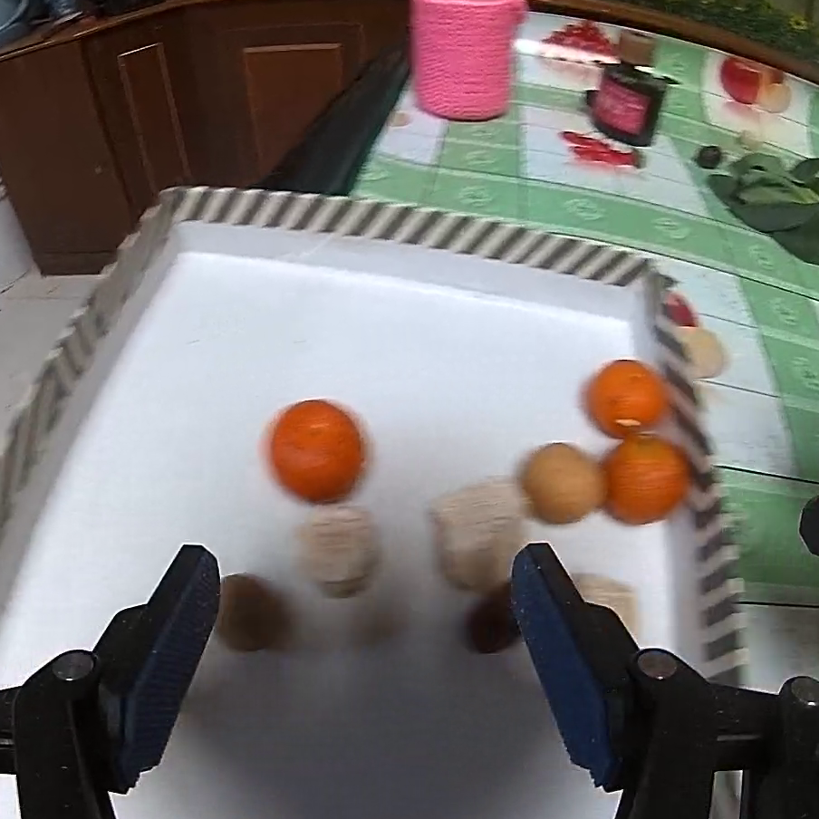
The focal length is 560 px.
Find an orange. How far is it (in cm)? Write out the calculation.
Position in the image: (313, 446)
Edge pixels: (316, 399), (316, 502)
Apparent size = 502 − 399 = 103 px
Physical size ≈ 3.1 cm
Distance from the camera = focal length × physical size ÷ apparent size = 560 × 3.1 ÷ 103 = 16.9 cm
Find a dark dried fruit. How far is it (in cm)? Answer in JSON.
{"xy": [494, 630], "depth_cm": 15.0}
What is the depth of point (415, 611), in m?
0.160
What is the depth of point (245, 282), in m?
0.242
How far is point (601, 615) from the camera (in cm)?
8.7
